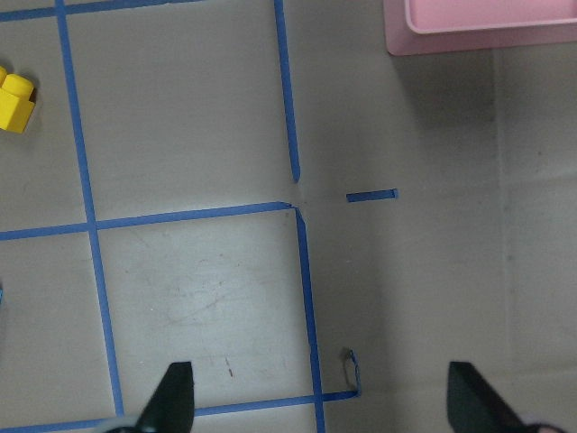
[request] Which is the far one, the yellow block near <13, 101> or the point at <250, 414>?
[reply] point at <250, 414>
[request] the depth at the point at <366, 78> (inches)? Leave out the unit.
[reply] 18.6
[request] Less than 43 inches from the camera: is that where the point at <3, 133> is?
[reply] Yes
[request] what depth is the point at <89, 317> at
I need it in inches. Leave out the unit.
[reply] 19.4
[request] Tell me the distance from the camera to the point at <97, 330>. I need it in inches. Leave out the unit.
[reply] 19.5
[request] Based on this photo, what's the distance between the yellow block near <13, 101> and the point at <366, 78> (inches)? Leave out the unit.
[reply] 15.0
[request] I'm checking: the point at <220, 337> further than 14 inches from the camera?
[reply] Yes
